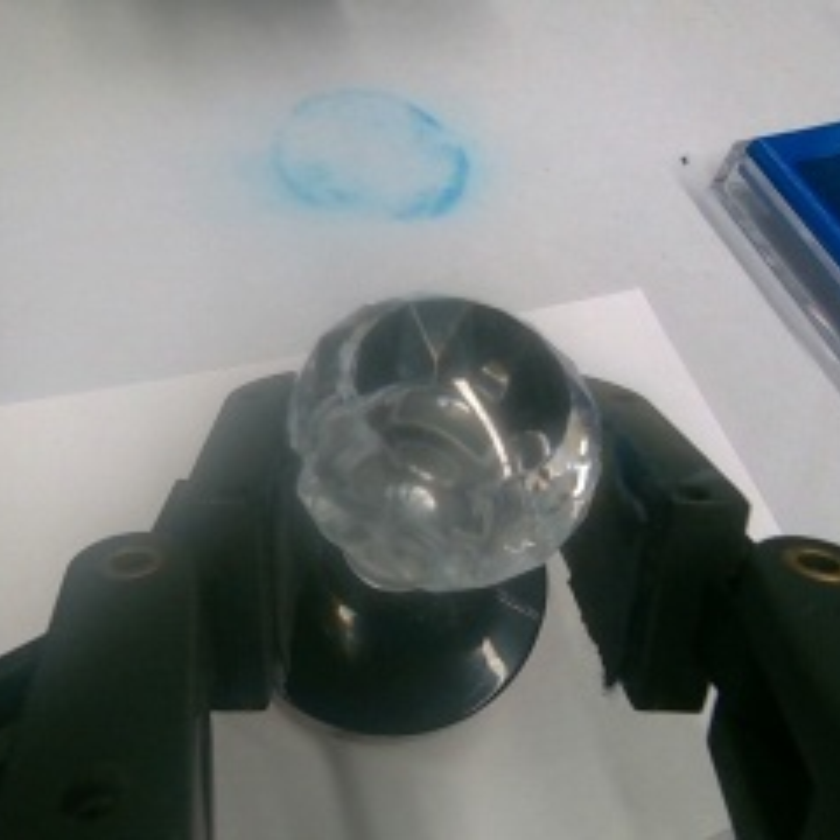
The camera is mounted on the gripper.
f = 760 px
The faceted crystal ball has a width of 3.4 centimetres.
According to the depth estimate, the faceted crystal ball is 8.3 centimetres from the camera.
